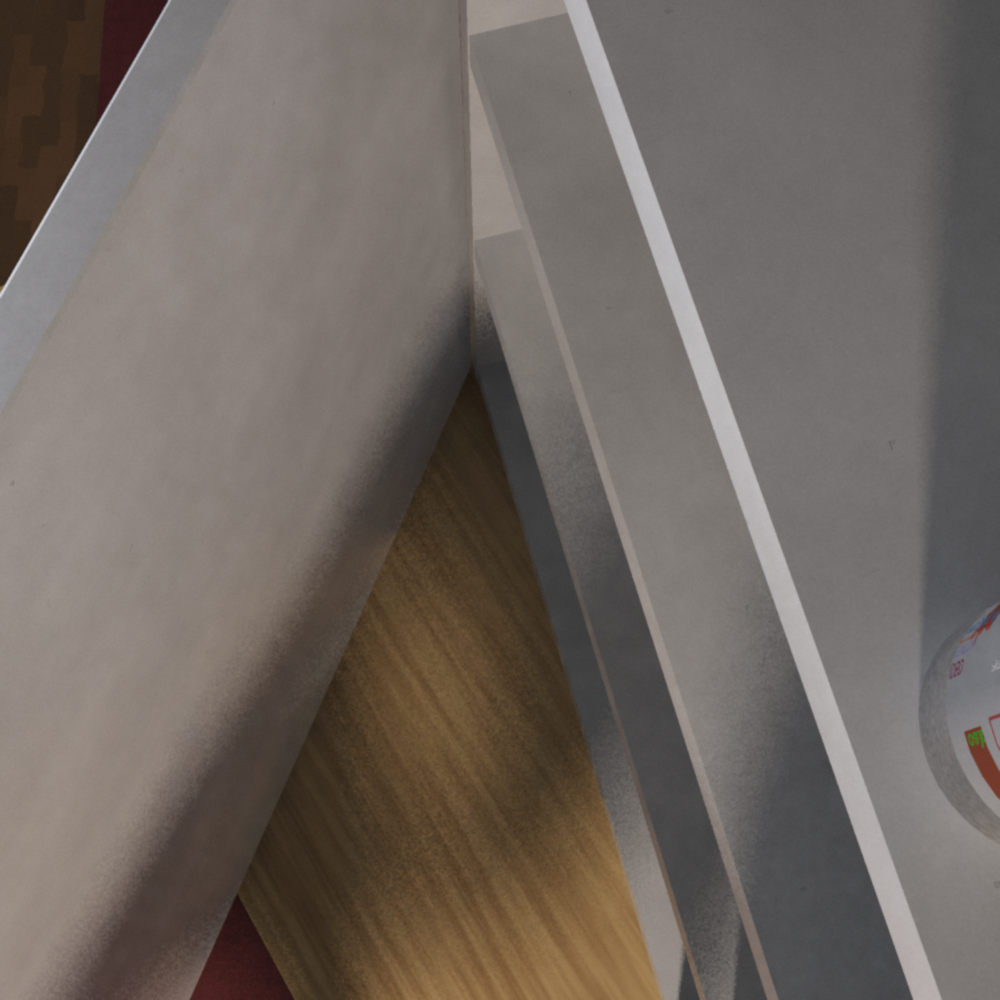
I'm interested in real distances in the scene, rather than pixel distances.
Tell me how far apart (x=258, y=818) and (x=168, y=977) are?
89mm

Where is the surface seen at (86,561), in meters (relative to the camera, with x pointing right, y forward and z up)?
(-0.102, 0.317, -0.015)

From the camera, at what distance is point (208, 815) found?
21.23 inches

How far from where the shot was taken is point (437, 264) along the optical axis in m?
0.57

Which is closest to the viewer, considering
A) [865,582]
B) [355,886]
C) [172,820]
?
[865,582]

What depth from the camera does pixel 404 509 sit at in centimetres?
71.6

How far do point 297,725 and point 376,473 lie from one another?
0.465 ft

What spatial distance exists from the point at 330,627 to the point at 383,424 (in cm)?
11.8

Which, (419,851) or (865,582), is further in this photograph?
(419,851)

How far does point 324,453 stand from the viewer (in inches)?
19.71

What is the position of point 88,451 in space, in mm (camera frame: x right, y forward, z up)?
(-95, 294, 11)

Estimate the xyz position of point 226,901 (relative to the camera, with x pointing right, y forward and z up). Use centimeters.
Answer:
(-13.8, 64.5, -20.2)

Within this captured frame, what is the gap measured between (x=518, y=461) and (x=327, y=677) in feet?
0.52

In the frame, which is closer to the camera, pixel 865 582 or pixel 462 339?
pixel 865 582

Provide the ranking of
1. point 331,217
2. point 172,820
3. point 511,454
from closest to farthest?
point 331,217
point 172,820
point 511,454

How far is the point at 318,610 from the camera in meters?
0.60

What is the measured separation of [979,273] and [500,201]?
33.2 centimetres

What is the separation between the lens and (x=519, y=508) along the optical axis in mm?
711

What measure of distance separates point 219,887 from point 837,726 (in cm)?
44.9

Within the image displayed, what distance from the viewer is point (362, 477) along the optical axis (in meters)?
0.58

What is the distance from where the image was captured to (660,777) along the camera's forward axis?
1.714ft

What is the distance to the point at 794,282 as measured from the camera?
26.1cm
